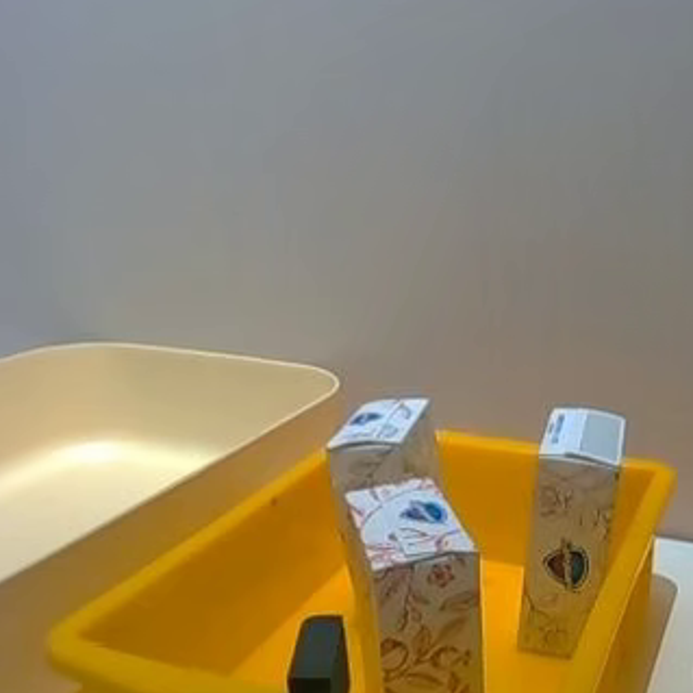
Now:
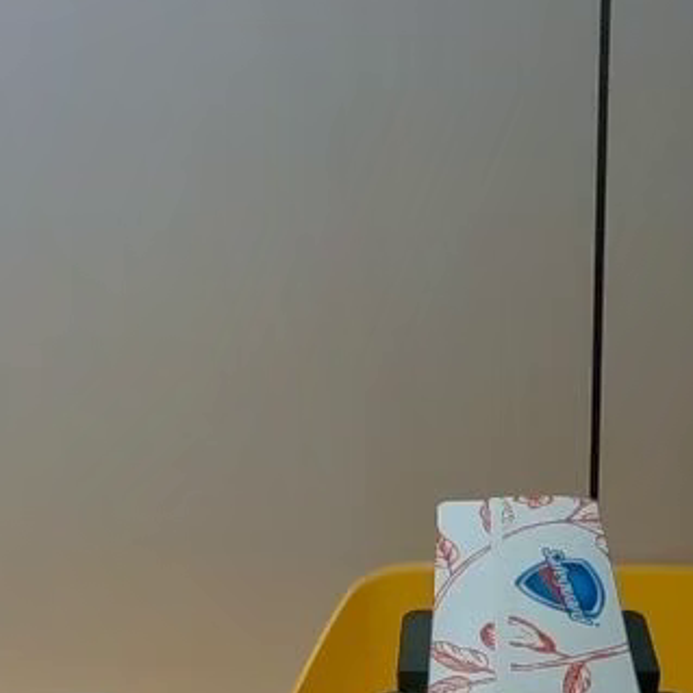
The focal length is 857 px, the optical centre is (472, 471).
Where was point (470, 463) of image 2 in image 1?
out of view
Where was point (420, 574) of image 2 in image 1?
out of view
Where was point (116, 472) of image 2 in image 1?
[605, 244]
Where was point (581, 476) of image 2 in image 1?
out of view
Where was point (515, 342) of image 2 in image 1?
out of view
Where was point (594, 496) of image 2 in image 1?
out of view
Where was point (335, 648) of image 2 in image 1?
out of view
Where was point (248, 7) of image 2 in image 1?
out of view
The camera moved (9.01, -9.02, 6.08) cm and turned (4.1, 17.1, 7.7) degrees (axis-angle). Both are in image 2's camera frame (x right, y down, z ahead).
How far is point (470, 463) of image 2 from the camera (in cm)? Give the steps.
Match in image 1: out of view, so can't triangulate
Depth by eye ~ 40.7 cm
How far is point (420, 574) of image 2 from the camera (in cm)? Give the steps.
Match in image 1: out of view, so can't triangulate
Depth by eye ~ 42.3 cm
